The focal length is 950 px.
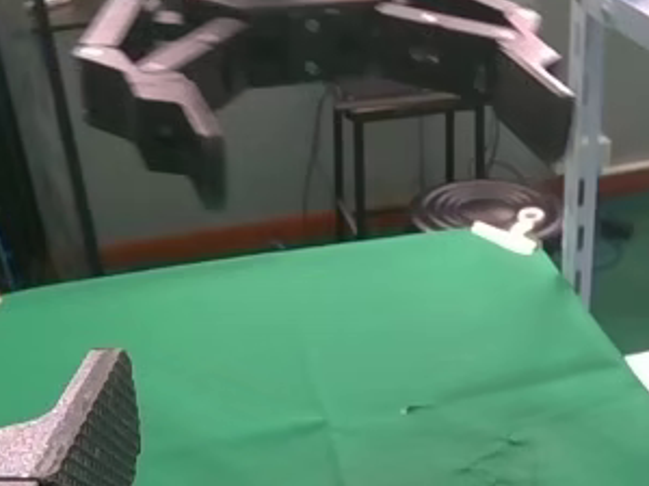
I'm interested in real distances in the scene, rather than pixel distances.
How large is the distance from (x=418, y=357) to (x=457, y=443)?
11.5cm

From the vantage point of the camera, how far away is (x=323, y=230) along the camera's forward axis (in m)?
2.70

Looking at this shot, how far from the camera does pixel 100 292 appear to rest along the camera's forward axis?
934 millimetres

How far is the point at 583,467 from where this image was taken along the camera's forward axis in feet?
2.13

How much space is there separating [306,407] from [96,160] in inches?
74.36

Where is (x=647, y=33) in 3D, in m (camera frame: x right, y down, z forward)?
(0.221, -0.142, 0.644)

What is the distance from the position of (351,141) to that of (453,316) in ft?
5.61

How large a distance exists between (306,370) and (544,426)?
203 millimetres

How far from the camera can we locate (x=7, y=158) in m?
2.30

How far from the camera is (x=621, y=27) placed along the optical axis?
2.237 feet

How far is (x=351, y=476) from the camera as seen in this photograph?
66.4 centimetres

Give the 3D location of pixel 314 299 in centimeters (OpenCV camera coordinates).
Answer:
(-0.8, 5.4, 88.3)

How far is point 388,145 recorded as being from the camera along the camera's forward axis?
103.95 inches

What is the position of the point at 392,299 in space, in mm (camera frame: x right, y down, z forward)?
(64, 53, 871)

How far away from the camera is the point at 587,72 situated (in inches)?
29.20

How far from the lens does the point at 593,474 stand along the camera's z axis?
0.64 meters

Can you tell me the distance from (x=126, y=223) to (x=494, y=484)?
206.8 centimetres

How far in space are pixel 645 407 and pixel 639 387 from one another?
0.03 metres
